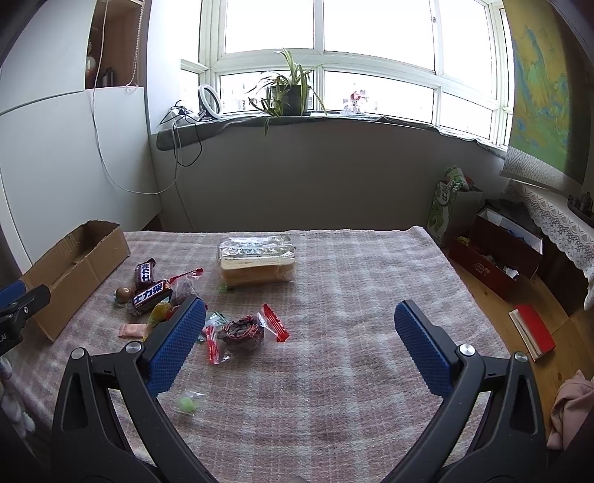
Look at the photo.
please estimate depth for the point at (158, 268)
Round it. 0.33 meters
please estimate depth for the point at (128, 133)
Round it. 0.56 meters
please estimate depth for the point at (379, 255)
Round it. 0.36 meters
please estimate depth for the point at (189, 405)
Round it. 0.15 meters
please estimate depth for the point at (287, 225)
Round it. 0.86 meters
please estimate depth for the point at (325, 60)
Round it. 1.15 meters
